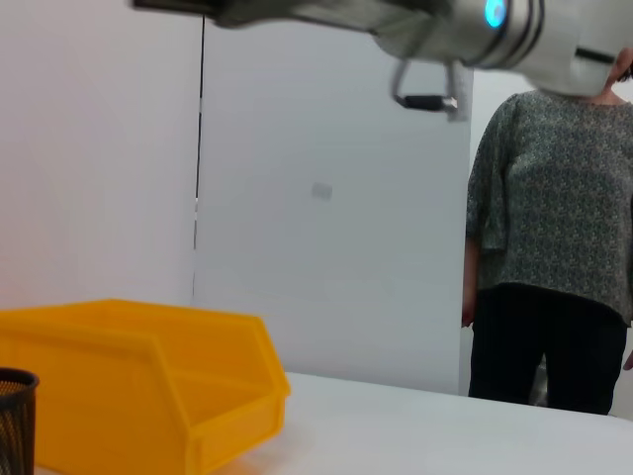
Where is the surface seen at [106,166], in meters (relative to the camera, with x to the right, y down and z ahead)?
(-0.244, -0.088, 0.727)

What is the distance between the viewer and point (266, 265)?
89.2 cm

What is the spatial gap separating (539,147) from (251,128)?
681mm

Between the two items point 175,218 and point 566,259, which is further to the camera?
point 566,259

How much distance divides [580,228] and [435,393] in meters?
0.634

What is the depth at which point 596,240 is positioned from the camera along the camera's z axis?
1.222m

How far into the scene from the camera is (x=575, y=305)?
1242mm

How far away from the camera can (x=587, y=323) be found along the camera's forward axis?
1236 mm

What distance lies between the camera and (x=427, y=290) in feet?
2.736

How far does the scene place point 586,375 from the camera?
1.251m

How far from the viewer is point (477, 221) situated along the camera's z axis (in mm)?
1359

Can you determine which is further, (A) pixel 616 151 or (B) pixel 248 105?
(A) pixel 616 151

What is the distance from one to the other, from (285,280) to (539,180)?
661mm

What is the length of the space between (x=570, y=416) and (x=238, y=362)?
40.7cm

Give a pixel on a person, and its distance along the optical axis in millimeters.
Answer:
(554, 247), 1245 millimeters

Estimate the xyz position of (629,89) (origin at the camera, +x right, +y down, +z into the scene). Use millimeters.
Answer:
(1094, -516, 2082)

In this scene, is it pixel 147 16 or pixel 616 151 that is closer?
pixel 147 16

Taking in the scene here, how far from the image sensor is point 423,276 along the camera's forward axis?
83.6 centimetres
